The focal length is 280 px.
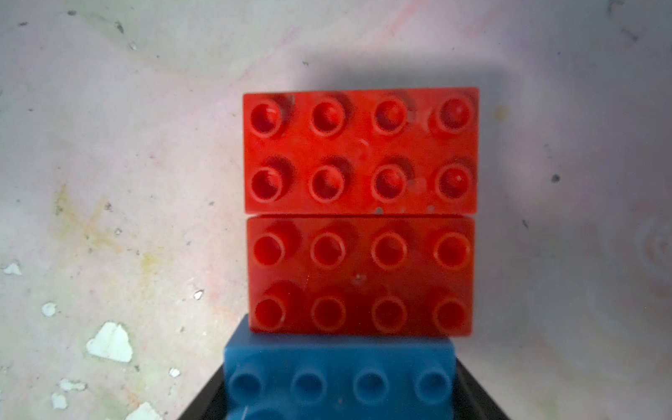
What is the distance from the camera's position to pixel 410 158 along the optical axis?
0.250 feet

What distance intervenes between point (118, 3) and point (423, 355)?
16.6cm

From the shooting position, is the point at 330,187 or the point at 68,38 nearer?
the point at 330,187

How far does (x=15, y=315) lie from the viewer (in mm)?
127

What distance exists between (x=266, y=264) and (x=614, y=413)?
6.03 inches

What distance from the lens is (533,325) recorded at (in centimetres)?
11.7

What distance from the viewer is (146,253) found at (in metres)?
0.122

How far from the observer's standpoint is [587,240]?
0.372 feet

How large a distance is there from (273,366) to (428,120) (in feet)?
0.240

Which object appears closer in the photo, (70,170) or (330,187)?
(330,187)

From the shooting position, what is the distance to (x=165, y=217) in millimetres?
120

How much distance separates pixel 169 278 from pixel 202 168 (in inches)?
1.86

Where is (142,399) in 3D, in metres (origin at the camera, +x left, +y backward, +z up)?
(0.088, -0.127, -0.079)

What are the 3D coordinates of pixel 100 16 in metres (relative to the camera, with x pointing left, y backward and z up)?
(0.098, -0.115, 0.075)

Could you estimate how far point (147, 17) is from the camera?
0.114m

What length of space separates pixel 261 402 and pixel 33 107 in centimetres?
14.9

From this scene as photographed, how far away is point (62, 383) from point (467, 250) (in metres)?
0.180

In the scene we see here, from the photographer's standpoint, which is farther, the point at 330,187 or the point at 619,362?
the point at 619,362

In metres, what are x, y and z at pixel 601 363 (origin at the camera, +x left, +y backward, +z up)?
(-0.108, -0.117, -0.058)

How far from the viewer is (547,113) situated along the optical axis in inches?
4.33

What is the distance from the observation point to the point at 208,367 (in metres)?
0.125
